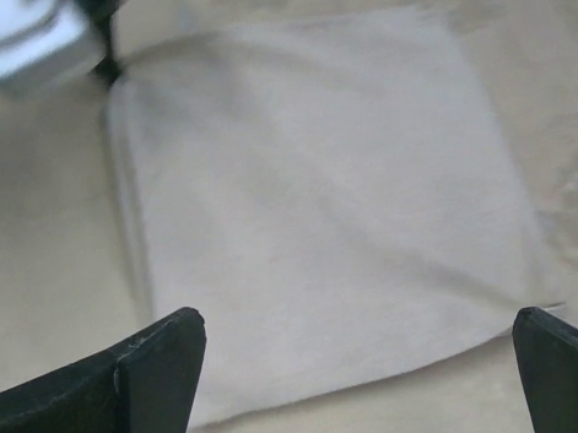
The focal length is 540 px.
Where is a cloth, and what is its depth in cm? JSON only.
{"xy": [327, 205], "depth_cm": 34.4}
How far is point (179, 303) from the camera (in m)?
0.311
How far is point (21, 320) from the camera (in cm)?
29.8
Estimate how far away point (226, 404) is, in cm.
29.5
